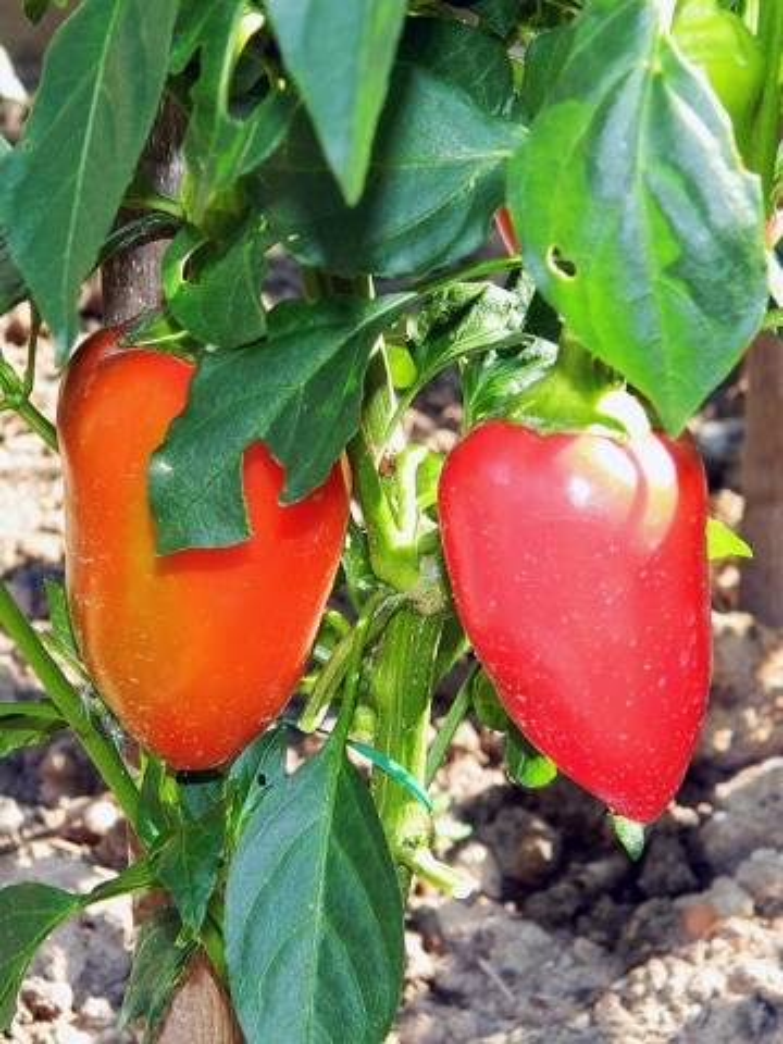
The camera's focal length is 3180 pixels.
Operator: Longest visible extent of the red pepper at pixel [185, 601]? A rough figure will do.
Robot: close to 10cm
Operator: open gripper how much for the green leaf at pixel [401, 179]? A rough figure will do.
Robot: Roughly 5cm.
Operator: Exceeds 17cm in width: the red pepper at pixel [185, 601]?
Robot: No.
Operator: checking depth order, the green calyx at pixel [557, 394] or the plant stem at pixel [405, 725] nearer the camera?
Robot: The green calyx is in front.
